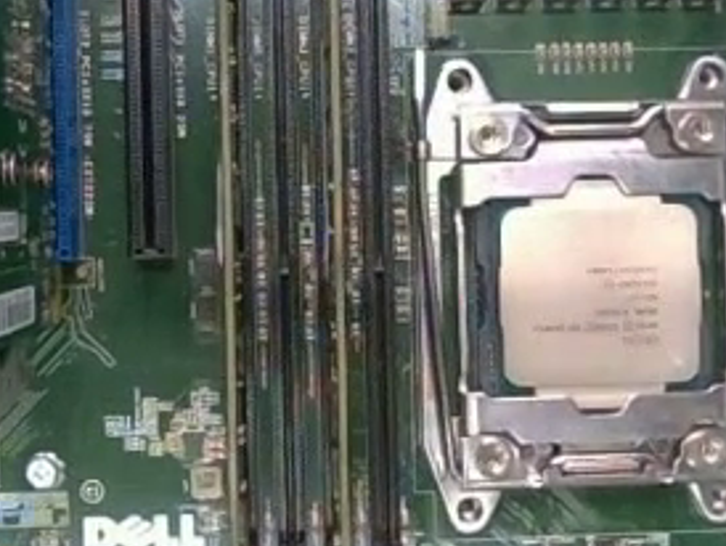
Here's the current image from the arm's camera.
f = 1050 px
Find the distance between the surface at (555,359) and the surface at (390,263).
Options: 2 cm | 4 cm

4 cm

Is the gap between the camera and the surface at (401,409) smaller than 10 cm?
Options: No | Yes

No

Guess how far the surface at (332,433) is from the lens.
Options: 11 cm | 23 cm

23 cm

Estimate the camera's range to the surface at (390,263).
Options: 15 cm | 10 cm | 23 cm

23 cm

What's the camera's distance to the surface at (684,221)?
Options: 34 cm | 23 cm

23 cm

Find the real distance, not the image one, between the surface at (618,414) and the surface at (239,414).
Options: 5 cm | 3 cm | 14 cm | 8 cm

8 cm

